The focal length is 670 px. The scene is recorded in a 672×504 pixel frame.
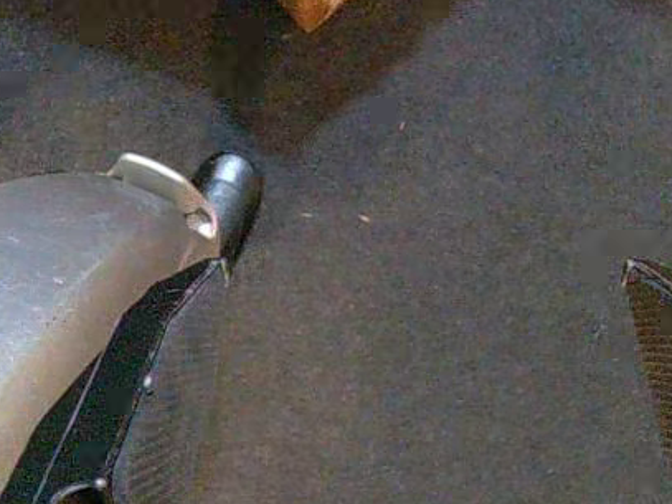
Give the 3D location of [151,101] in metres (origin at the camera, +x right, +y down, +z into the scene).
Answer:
(-0.174, -0.142, 0.622)

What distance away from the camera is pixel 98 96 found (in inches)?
24.41

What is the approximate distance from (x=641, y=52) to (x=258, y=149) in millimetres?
395

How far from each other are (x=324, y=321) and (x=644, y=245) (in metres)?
0.334

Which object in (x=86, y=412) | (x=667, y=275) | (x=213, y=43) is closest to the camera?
(x=86, y=412)

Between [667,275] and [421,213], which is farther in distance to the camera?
[421,213]

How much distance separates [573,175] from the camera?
25.49 inches

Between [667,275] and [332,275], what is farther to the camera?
[332,275]

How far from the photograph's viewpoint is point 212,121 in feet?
2.055

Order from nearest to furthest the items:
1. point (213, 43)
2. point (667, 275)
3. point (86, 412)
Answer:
point (86, 412) < point (667, 275) < point (213, 43)

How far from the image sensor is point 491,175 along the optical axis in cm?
64.4

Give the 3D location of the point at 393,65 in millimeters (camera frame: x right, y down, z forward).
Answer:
(55, -180, 625)

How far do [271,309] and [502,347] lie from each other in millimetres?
236

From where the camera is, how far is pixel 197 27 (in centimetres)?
61.3

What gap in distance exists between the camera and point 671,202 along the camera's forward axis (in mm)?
657

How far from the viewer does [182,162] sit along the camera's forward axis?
2.068 ft

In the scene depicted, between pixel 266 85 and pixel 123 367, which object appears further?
pixel 266 85

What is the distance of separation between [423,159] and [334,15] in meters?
0.162

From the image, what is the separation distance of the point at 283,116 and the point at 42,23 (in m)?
0.237

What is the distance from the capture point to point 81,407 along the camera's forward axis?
8.1 centimetres

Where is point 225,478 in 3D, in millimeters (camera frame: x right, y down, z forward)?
(-110, 224, 686)

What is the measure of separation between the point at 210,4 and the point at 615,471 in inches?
24.44

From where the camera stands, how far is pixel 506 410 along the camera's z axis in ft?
2.246
